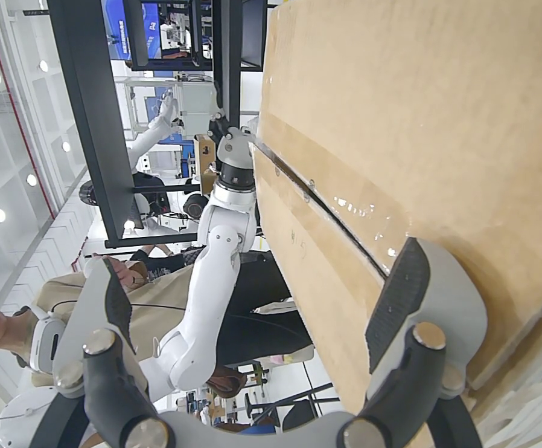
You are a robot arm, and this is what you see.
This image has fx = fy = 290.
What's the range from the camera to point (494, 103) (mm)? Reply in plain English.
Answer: Looking through the camera, point (494, 103) is about 75 mm away.
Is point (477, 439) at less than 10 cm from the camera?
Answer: Yes.
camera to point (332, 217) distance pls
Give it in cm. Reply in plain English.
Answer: The depth of point (332, 217) is 16.6 cm.
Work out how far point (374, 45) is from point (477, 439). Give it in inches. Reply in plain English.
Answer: Point (477, 439) lies at a distance from point (374, 45) of about 5.5 in.
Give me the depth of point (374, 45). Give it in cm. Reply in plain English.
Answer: The distance from the camera to point (374, 45) is 12.2 cm.
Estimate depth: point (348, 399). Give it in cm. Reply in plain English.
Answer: Relative to the camera, point (348, 399) sits at a depth of 17.4 cm.
